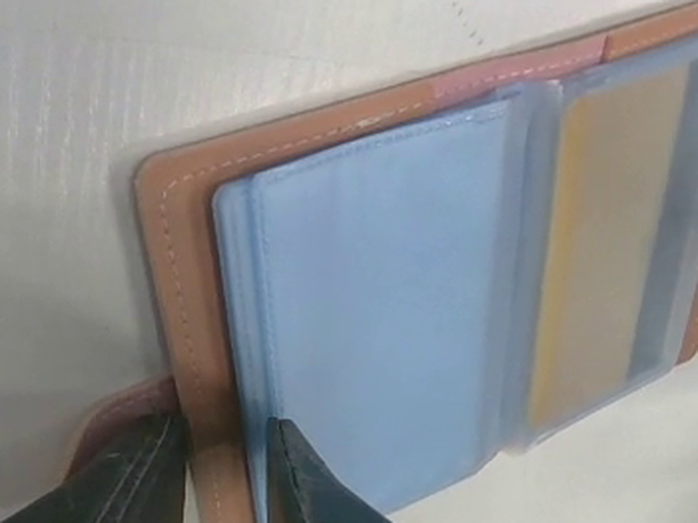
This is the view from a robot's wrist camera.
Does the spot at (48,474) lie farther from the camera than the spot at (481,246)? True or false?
False
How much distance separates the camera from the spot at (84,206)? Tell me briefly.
4.8 inches or so.
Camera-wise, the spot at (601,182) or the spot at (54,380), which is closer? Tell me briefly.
The spot at (54,380), I think.
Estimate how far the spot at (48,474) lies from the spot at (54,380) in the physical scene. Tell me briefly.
I get 0.8 inches.
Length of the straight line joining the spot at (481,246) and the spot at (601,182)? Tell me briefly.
Around 1.4 inches, point to point.
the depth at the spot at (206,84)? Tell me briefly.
4.9 inches.
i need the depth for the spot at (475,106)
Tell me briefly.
Estimated at 6.1 inches.
